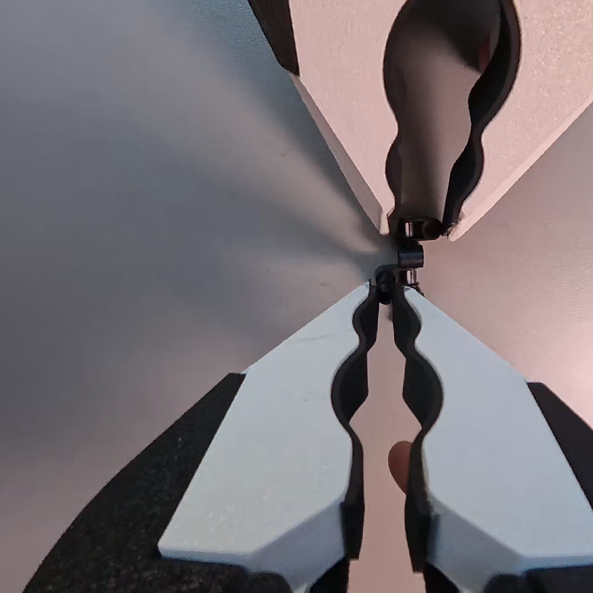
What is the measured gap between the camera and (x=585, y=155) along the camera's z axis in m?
0.146

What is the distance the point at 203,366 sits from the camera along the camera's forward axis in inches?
7.15

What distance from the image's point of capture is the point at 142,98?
6.29 inches

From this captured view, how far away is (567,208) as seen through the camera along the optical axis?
0.496 ft

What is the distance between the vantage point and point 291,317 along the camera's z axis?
173 millimetres

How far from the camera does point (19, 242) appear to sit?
176 mm

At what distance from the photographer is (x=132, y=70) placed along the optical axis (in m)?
0.158

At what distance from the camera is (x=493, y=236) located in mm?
157
